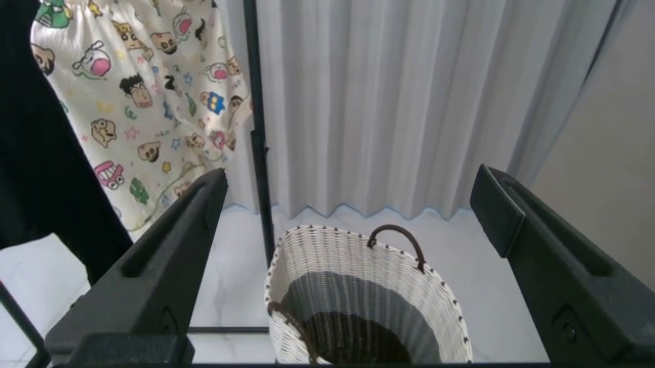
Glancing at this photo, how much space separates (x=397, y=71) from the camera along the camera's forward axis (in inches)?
50.63

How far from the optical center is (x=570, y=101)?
4.199ft

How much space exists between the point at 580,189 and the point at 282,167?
45.53 inches

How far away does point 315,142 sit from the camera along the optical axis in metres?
1.46

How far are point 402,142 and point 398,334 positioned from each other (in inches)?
33.27

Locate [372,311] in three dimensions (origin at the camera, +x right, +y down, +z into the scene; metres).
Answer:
(0.128, 0.363, 0.927)

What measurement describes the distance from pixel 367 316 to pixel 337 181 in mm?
753

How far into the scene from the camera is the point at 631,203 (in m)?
0.96

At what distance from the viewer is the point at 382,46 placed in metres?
1.22

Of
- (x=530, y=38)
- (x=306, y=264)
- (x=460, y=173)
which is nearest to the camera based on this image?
(x=306, y=264)

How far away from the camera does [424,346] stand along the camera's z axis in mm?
784

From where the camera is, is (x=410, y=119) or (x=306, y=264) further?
(x=410, y=119)

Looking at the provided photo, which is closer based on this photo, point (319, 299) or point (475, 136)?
point (319, 299)

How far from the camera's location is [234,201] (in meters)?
1.64

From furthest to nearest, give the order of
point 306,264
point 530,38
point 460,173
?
1. point 460,173
2. point 530,38
3. point 306,264

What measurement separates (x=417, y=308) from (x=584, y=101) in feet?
3.19

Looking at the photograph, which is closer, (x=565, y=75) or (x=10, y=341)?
(x=10, y=341)

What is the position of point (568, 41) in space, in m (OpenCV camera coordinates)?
(0.895, -0.523, 1.205)

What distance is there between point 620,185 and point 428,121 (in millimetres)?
663

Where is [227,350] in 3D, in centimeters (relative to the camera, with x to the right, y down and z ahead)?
(-31.0, 52.6, 102.4)

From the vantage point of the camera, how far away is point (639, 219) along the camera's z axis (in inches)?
36.98

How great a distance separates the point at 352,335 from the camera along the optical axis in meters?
0.95

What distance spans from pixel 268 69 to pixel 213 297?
896 mm
